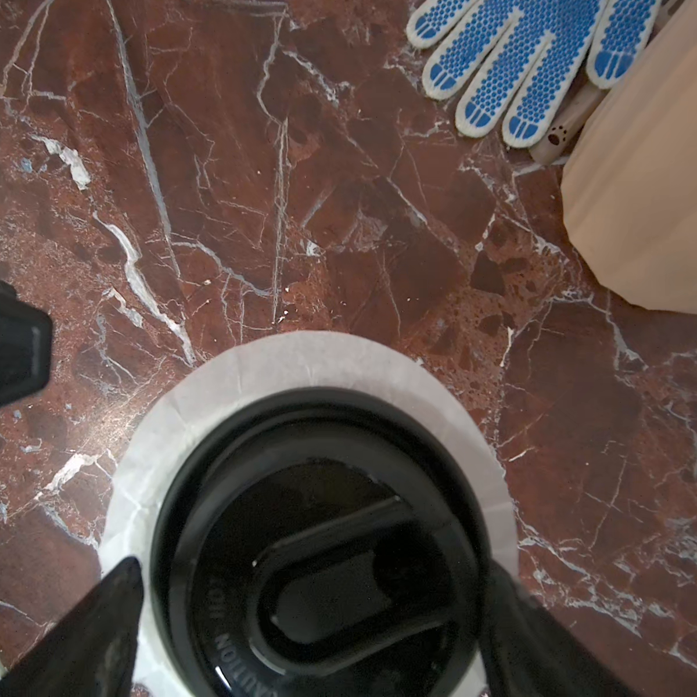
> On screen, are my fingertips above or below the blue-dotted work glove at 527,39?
below
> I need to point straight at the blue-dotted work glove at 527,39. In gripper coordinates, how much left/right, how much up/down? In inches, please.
6.2 in to the right, 5.9 in up
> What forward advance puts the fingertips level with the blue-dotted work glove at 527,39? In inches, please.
approximately 11.2 in
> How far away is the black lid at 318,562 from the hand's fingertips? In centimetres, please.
approximately 0.7 cm
